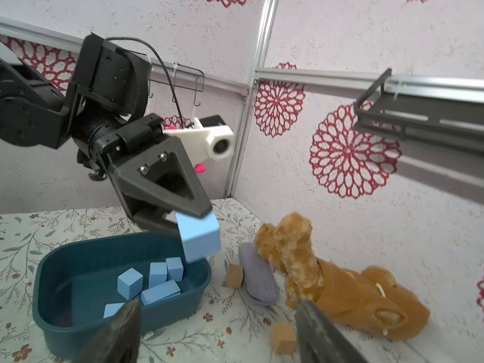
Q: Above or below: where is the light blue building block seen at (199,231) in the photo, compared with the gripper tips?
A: Above
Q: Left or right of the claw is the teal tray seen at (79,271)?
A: left
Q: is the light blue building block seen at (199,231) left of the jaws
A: Yes
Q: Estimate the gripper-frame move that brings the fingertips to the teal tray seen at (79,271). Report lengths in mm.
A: 246 to the left, 217 down and 229 forward
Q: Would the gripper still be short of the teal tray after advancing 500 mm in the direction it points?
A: No
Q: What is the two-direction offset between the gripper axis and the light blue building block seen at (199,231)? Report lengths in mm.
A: 16 to the left and 25 down
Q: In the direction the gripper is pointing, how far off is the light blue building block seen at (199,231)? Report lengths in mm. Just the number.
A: 84
